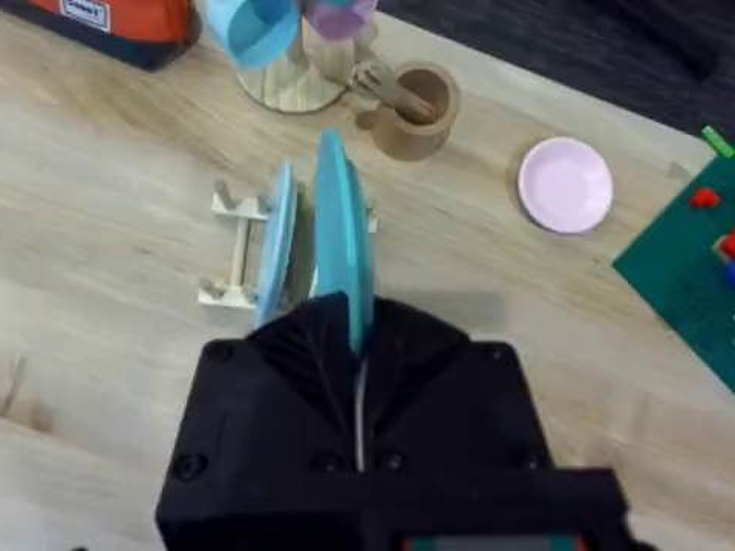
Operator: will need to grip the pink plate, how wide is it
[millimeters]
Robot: 76
